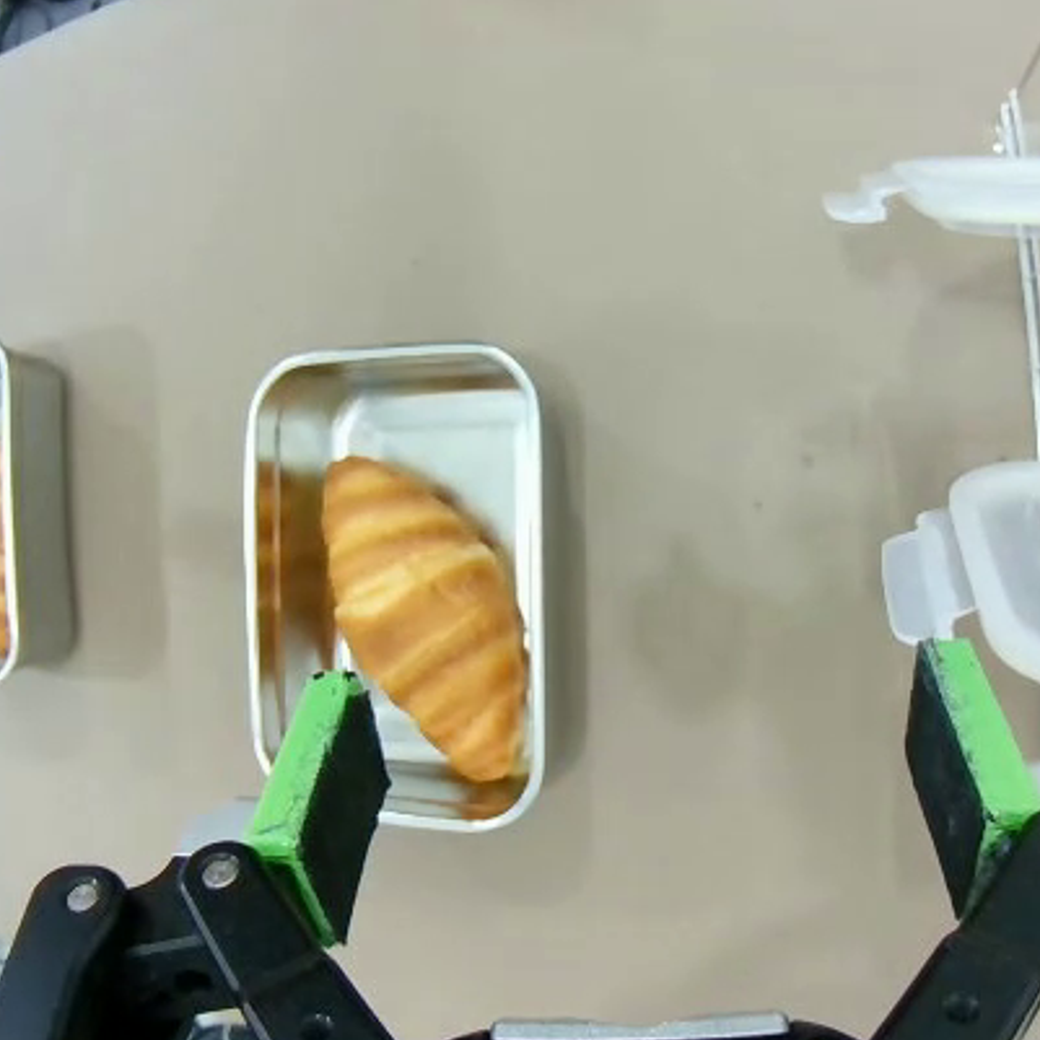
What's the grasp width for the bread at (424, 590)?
7 centimeters
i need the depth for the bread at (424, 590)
Roughly 36 centimeters.
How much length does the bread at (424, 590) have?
I'd put the bread at (424, 590) at 12 centimeters.
